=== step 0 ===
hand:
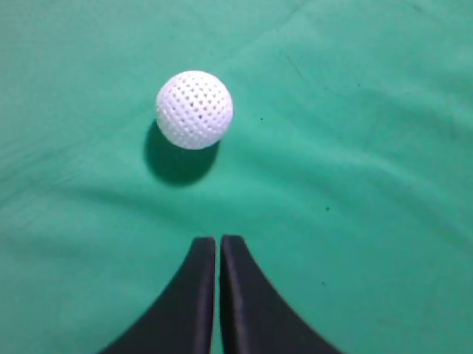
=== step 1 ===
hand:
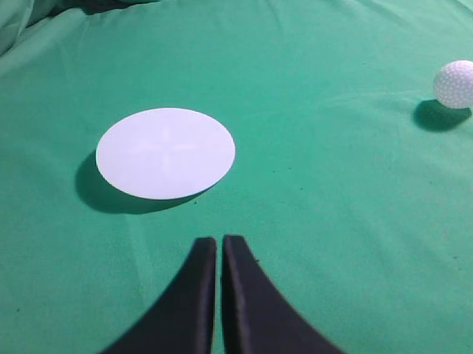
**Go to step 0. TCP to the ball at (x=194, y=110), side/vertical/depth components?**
The move is 1.2 cm to the left, 2.5 cm up and 9.2 cm forward.

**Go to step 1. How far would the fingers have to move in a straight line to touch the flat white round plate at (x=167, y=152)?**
23.7 cm in a straight line.

